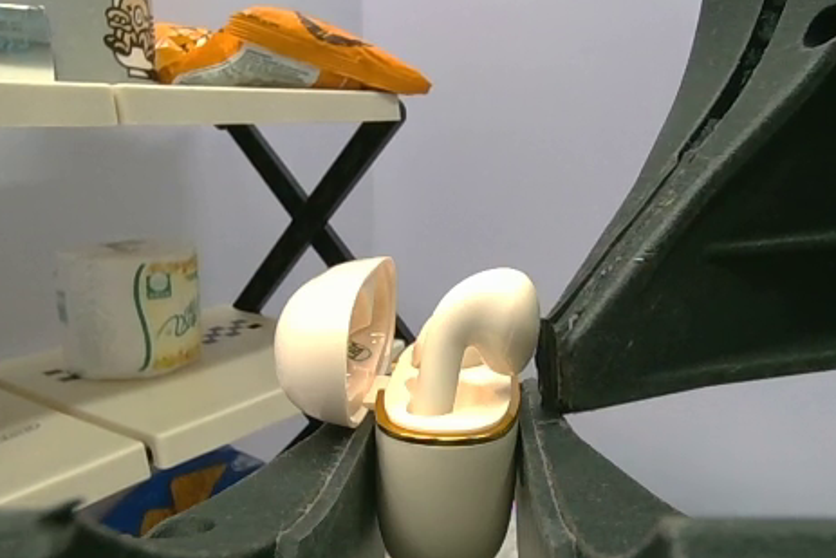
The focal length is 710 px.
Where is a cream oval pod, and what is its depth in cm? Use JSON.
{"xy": [448, 399], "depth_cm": 10.8}
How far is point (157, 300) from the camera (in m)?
0.53
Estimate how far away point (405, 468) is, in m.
0.11
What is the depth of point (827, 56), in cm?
12.1
